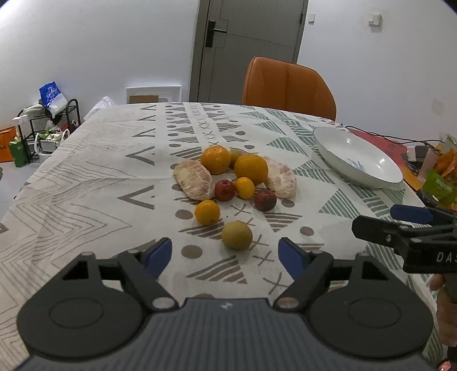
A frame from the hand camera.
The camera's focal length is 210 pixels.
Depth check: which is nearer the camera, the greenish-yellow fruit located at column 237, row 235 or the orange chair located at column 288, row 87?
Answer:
The greenish-yellow fruit sits closer.
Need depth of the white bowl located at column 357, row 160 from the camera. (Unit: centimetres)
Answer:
About 39.4 centimetres from the camera.
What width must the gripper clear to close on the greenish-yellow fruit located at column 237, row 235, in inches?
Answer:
I'd put it at 1.1 inches.
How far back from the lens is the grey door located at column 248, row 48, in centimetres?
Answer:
I'd say 145.3 centimetres.
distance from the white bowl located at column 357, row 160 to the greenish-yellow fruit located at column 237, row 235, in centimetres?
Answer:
The distance is about 36.1 centimetres.
